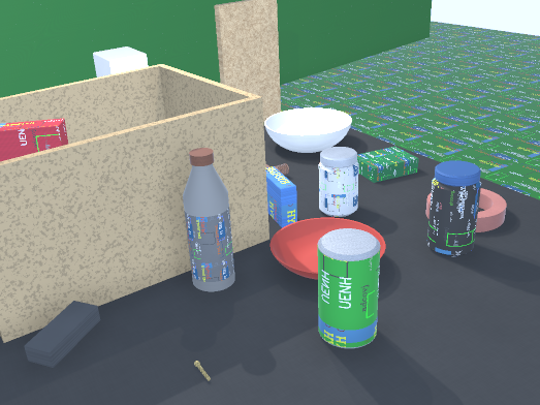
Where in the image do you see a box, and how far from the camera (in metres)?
(281, 197), 0.925 metres

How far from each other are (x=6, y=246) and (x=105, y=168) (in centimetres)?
14.5

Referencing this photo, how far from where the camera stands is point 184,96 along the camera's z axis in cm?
98.6

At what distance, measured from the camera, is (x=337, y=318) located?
66.7 cm

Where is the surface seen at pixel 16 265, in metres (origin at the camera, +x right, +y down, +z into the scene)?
(-0.298, 0.073, 0.690)

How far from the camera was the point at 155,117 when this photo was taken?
105.8 centimetres

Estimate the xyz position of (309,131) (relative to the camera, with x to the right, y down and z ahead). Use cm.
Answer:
(8.2, -15.1, 131.2)

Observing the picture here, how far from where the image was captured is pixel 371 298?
0.661 meters

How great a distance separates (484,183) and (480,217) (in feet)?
0.592

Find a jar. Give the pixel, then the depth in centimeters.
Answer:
(339, 181), 94.1 centimeters

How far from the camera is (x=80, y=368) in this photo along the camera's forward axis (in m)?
0.668

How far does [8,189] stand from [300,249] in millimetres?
409

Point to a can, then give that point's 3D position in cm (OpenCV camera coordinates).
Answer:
(348, 287), at (8.2, 9.0, 64.6)

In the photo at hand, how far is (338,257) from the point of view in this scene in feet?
2.082

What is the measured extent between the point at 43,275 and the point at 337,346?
0.358 m

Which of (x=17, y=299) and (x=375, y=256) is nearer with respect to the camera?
(x=375, y=256)

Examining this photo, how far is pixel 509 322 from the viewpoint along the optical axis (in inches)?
28.32

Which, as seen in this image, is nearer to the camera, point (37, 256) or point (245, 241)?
point (37, 256)

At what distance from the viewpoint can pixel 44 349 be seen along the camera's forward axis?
665 mm
